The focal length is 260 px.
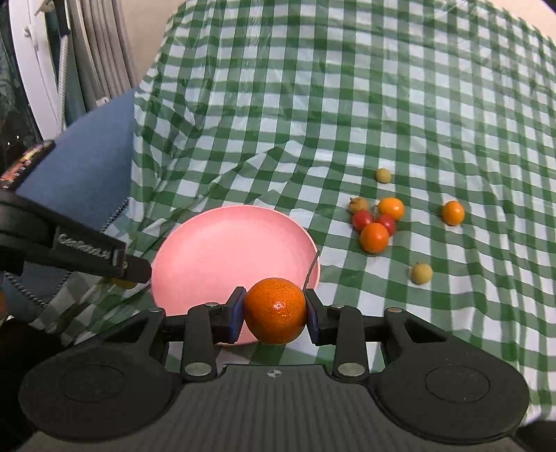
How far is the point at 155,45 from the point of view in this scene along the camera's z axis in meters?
0.65

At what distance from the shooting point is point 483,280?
0.765 feet

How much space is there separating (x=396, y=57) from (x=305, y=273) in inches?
17.64

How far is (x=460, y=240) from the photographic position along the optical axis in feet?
0.93

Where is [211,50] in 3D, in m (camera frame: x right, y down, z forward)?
(-0.145, -0.400, 0.442)

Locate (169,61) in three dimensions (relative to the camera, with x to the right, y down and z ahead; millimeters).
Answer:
(-236, -374, 428)

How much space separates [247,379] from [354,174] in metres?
0.39

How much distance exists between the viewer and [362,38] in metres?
0.38

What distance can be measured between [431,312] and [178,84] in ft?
1.85

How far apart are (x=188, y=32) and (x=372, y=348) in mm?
659

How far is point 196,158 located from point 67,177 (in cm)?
22.6

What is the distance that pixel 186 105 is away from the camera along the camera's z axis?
443 mm

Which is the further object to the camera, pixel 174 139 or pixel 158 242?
pixel 174 139

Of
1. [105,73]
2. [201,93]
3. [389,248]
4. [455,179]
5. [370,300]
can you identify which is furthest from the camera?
[105,73]

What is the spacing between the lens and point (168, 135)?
40.6cm

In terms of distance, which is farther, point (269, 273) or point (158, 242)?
point (158, 242)

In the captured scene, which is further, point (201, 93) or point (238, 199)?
point (201, 93)

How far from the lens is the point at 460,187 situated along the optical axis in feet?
1.16

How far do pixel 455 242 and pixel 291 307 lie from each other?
0.930 ft

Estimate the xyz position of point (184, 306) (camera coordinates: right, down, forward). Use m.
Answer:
(-0.091, 0.068, 0.231)

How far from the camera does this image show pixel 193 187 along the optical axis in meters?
0.38

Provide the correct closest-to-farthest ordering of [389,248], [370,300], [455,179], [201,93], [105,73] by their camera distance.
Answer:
[370,300] < [389,248] < [455,179] < [201,93] < [105,73]

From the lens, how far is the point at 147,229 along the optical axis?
0.31m
